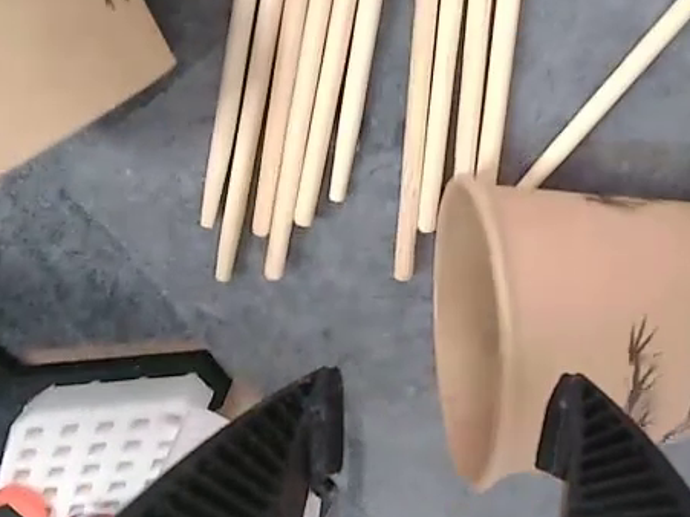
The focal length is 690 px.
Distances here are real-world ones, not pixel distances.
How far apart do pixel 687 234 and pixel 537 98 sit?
53mm

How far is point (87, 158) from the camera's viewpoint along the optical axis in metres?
0.196

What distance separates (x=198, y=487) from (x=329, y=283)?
112mm

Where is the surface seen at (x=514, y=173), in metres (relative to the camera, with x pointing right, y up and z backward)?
(0.047, 0.024, -0.189)

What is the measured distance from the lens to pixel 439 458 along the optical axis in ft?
0.749

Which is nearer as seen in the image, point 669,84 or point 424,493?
point 669,84

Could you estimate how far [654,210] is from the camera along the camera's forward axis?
0.524ft

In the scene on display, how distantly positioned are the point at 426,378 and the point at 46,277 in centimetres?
11.8

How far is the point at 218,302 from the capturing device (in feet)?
0.691

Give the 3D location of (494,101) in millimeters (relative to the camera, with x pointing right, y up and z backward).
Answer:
(39, 41, -178)

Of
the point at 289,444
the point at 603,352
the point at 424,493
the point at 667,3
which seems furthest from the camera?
the point at 424,493

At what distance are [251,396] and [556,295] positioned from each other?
119 mm

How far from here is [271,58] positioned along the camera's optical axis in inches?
6.95

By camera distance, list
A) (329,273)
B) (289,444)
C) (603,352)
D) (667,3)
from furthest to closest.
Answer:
1. (329,273)
2. (667,3)
3. (603,352)
4. (289,444)

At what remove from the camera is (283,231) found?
191mm

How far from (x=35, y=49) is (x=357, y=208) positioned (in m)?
0.093

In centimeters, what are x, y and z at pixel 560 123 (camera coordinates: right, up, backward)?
(5.8, 3.6, -18.2)

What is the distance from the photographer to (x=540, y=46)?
17.5cm

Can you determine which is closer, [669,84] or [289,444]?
[289,444]

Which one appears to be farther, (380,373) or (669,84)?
(380,373)

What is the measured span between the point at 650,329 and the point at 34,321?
175 mm

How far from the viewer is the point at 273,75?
0.181m

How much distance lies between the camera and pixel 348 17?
17.0 cm
